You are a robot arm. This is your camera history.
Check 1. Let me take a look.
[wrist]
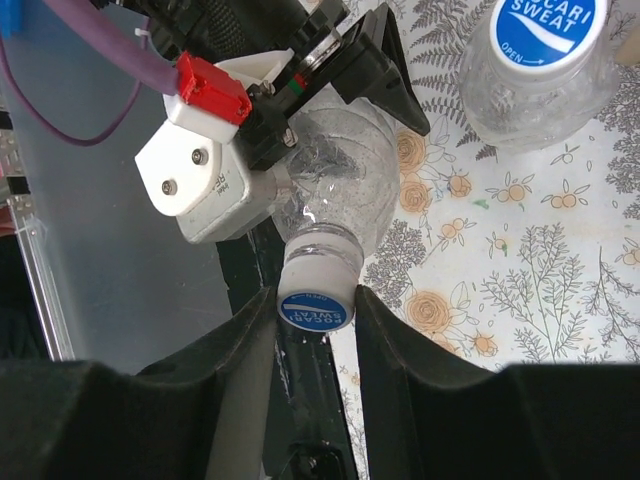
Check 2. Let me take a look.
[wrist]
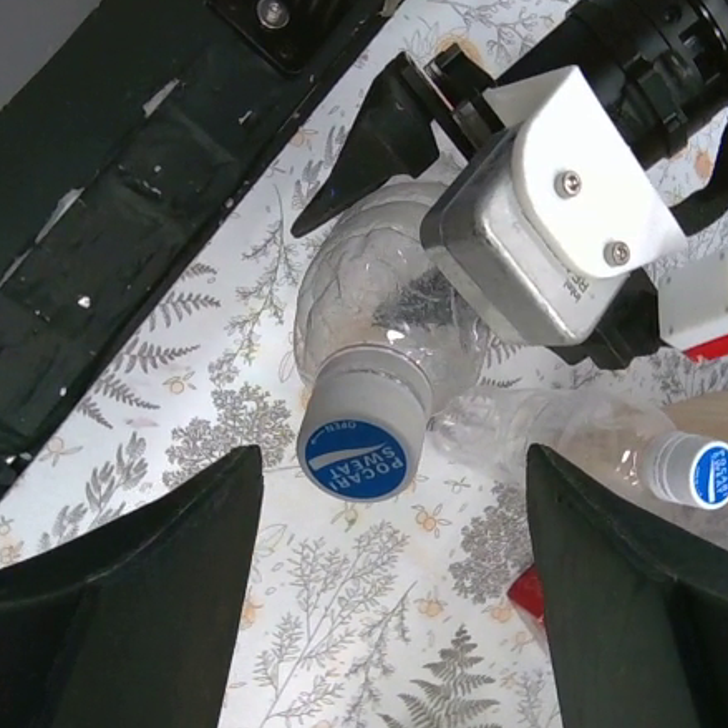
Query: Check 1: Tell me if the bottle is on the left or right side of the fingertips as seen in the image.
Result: right
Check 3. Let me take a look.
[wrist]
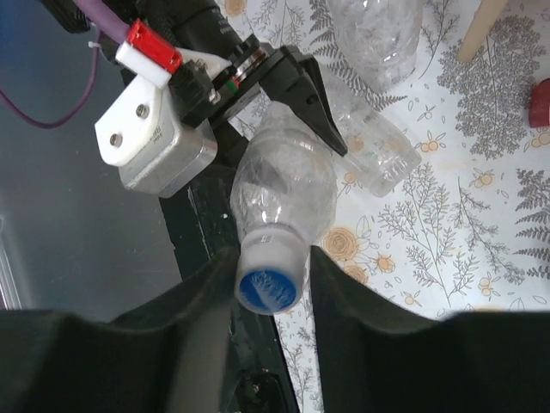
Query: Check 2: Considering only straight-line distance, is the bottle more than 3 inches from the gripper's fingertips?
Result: No.
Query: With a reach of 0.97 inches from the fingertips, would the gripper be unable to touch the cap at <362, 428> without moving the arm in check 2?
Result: No.
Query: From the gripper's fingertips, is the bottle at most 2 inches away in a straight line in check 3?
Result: Yes.
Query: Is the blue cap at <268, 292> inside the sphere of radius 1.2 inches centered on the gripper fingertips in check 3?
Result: Yes.
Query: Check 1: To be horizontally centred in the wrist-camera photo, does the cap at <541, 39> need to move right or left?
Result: left
